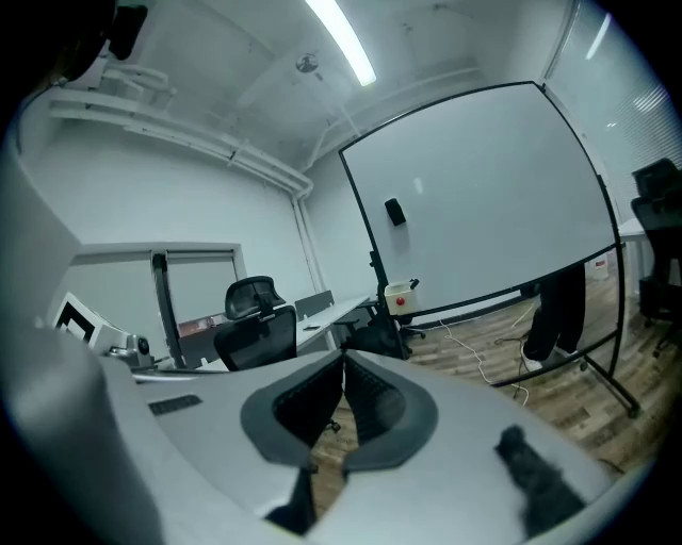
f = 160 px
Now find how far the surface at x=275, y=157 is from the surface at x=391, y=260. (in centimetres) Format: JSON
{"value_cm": 280.9}
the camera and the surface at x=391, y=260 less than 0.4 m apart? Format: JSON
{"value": false}
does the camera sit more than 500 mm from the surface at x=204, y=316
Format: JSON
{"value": true}
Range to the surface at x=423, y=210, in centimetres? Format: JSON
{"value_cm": 58.5}
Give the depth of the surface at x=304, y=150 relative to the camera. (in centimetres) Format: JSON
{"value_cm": 254.3}
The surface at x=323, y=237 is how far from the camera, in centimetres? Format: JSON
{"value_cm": 270.9}
